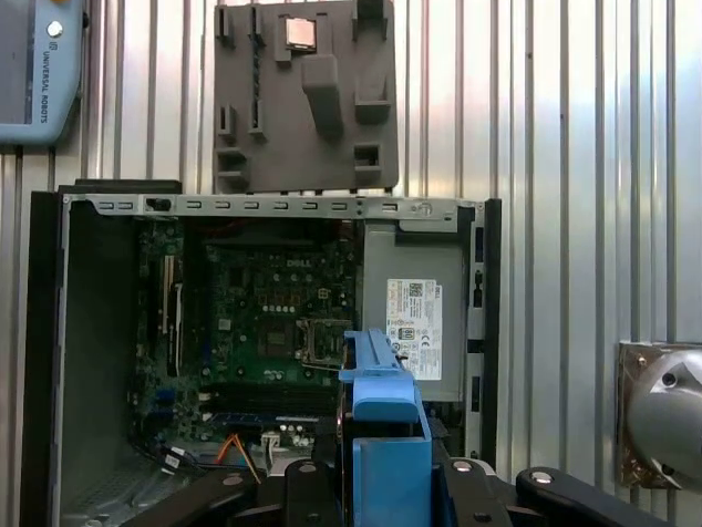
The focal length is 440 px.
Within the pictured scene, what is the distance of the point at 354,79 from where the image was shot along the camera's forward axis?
50.1 centimetres

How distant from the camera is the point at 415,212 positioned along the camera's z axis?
330mm

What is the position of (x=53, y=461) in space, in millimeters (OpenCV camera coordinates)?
(-229, 152, 331)

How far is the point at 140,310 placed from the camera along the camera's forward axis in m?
0.49

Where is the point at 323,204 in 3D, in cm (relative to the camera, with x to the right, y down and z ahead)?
(-2.0, -4.4, 33.0)

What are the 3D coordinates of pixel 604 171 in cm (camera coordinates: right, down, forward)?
(28.9, -10.6, 50.1)

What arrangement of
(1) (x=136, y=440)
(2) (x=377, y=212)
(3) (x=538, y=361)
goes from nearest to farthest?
(2) (x=377, y=212)
(1) (x=136, y=440)
(3) (x=538, y=361)

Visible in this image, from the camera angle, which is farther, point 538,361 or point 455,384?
point 538,361

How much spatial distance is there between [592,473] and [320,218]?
0.43 metres

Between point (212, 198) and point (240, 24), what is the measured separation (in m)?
0.29

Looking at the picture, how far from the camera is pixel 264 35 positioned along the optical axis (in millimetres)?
500

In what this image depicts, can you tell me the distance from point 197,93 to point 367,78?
199mm

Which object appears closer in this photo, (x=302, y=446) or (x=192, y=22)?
(x=302, y=446)

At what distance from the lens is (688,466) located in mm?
416

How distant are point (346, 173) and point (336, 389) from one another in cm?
24.0

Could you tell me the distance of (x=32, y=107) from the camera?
0.48 meters

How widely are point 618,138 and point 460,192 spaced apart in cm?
19.2

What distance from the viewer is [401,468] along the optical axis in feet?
0.38

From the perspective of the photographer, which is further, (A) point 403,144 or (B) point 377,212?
(A) point 403,144

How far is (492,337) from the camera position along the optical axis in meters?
0.33

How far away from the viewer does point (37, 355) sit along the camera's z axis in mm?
331

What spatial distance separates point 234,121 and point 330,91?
0.559 ft

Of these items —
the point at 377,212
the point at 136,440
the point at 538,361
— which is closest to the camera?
the point at 377,212
